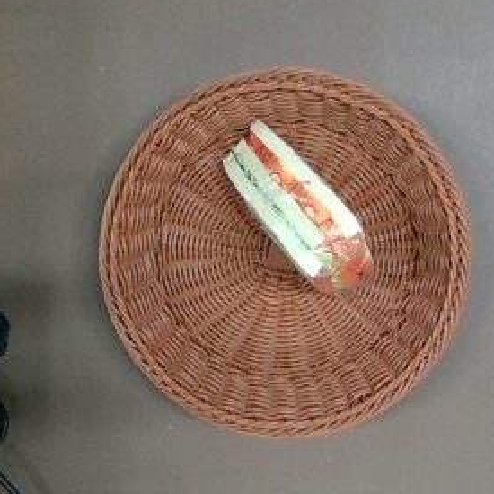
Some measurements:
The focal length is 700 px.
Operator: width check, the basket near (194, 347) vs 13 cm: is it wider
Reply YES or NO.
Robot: YES
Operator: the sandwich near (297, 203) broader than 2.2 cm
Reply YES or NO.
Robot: YES
